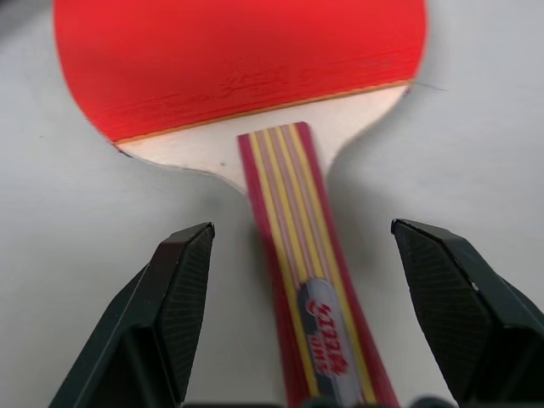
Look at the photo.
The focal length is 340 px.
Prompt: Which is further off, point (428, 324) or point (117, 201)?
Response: Point (117, 201), it's more distant.

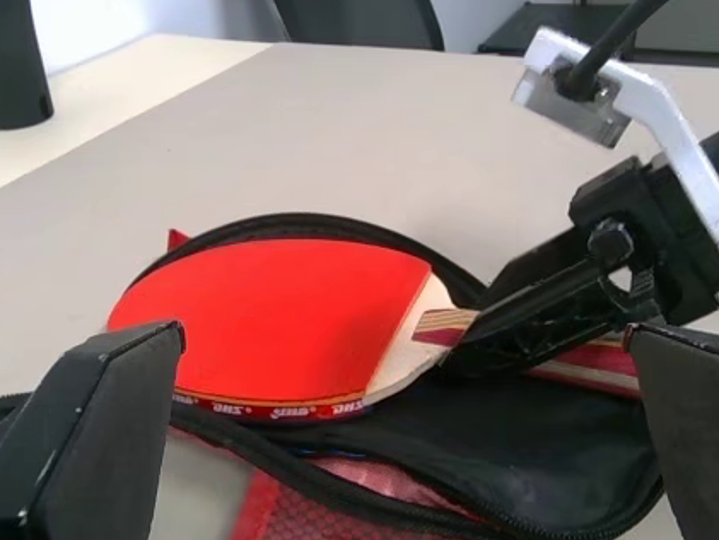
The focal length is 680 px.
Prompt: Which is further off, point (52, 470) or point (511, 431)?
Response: Point (511, 431), it's more distant.

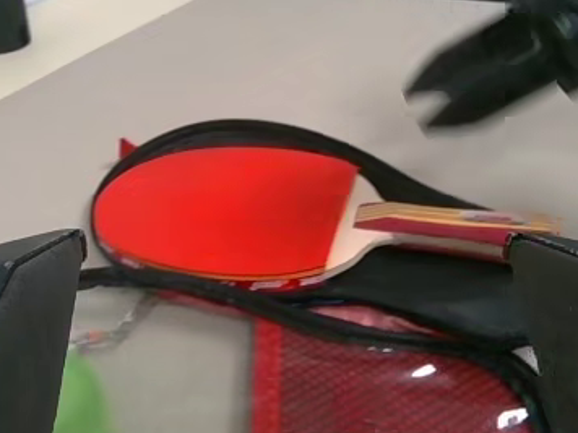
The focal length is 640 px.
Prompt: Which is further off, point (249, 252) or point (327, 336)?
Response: Point (249, 252), it's more distant.

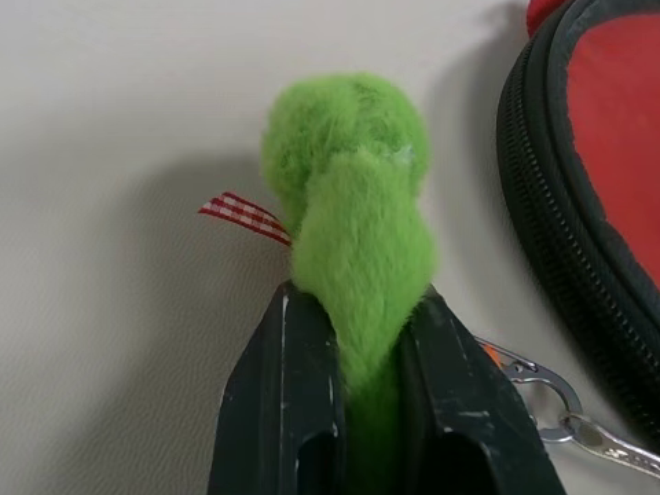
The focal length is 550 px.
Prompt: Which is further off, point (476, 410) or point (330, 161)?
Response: Point (330, 161), it's more distant.

